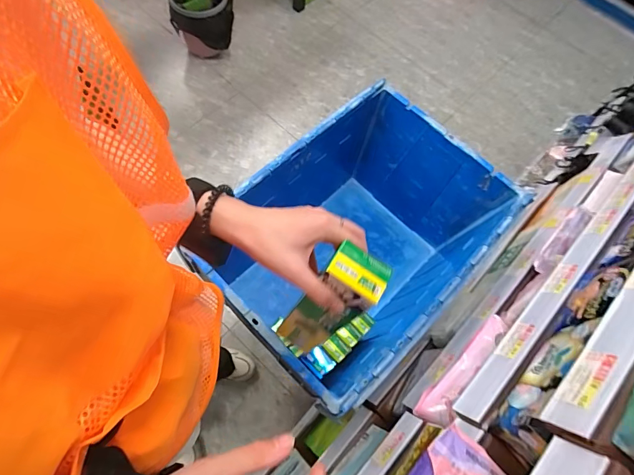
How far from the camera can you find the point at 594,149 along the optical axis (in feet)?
3.50

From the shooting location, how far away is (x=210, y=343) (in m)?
0.49

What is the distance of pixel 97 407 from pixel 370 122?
2.723ft

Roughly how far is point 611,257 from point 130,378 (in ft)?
2.07

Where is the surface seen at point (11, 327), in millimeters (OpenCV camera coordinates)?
(-153, 45, 179)

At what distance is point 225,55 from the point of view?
183.6 cm

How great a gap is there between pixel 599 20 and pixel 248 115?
6.403 ft

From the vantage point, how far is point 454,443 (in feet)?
1.45

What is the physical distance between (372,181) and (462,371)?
1.930 ft

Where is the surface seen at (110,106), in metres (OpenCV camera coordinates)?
(-0.128, -0.081, 0.225)

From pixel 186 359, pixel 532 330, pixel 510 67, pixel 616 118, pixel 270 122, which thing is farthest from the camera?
pixel 510 67

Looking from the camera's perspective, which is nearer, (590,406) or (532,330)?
(590,406)

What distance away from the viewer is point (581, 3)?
220.4 cm

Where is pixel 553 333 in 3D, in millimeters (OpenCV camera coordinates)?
(310, 126, 528)

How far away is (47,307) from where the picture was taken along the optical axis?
0.19 metres

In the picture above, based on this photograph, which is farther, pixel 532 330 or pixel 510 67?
pixel 510 67

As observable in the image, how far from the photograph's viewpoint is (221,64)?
1.84 meters

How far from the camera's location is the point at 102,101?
221 mm

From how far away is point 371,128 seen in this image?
3.116 ft

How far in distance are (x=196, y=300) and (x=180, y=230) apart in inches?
6.54

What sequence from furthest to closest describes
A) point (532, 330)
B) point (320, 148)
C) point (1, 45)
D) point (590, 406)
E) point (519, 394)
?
point (320, 148) → point (532, 330) → point (519, 394) → point (590, 406) → point (1, 45)

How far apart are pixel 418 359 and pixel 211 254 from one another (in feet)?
2.24

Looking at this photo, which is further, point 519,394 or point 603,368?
point 519,394
